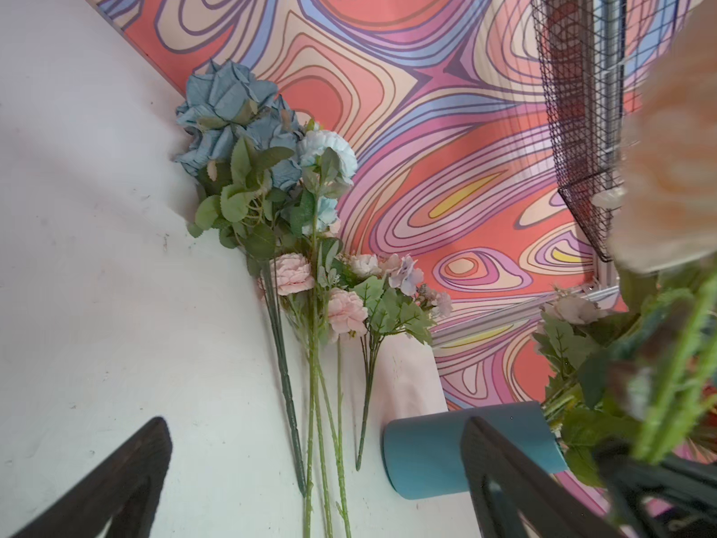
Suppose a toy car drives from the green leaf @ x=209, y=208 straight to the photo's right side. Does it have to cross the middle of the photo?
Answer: yes
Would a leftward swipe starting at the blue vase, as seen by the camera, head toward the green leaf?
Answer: yes
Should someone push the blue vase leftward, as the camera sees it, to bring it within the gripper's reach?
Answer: yes
